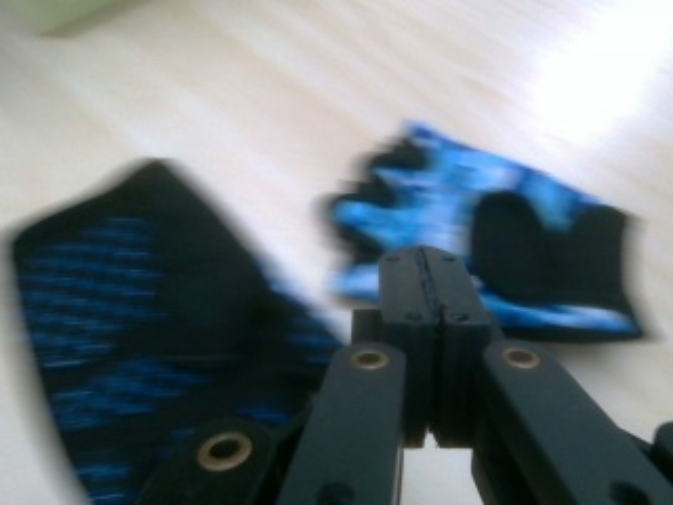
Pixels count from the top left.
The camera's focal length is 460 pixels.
In camera coordinates, the surface at 592,327 has a depth of 16.5 cm.
The surface at 539,274 lies at roughly 17.8 cm from the camera.
The surface at 333,57 has a depth from the camera of 24.0 cm.
Seen from the camera, the surface at 388,344 lies at a depth of 7.7 cm.
The actual distance between the surface at 333,57 and the surface at 512,293 is close to 15.2 cm.
